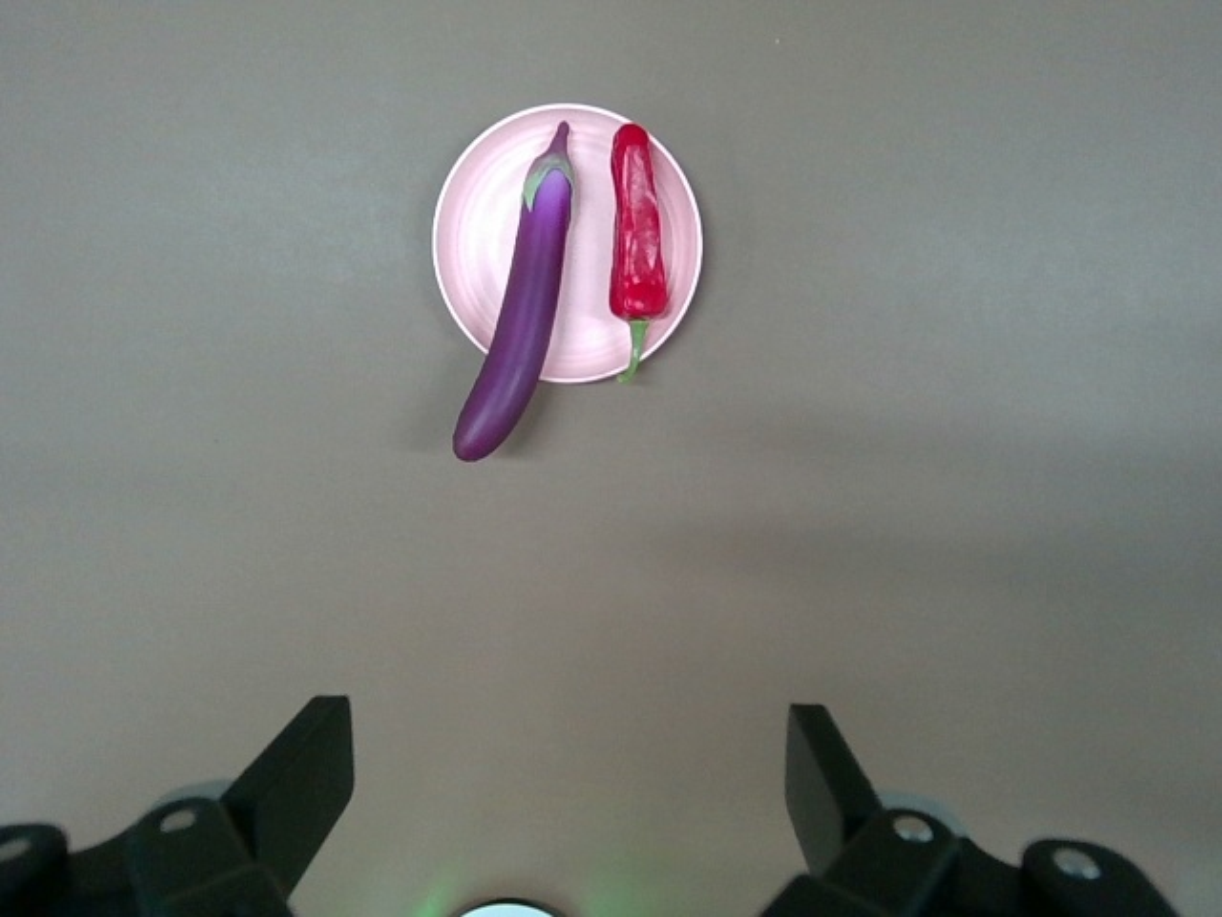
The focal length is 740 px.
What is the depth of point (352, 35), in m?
0.535
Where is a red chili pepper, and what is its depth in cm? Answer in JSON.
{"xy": [638, 272], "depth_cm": 53.1}
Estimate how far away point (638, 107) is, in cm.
54.8
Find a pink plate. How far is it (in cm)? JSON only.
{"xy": [482, 191], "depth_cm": 55.0}
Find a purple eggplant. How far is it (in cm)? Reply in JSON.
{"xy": [503, 390], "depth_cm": 51.7}
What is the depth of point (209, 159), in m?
0.550
